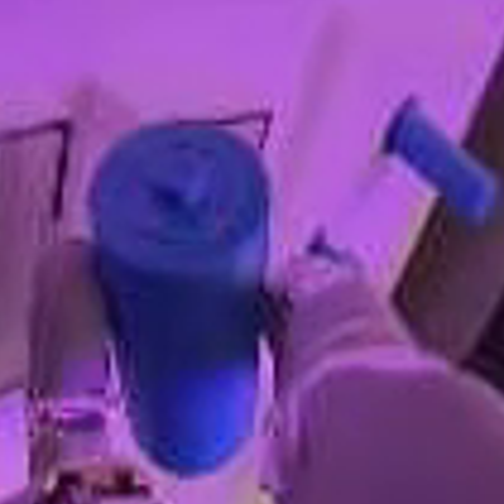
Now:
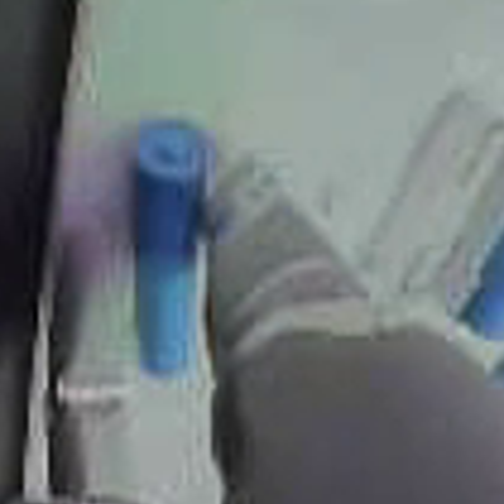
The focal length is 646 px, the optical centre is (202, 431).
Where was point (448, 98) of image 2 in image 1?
out of view
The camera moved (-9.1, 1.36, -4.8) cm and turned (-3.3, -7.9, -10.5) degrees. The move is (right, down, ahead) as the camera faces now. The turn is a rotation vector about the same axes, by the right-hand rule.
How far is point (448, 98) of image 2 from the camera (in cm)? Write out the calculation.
In image 1: out of view, so can't triangulate
Depth ≈ 15.9 cm
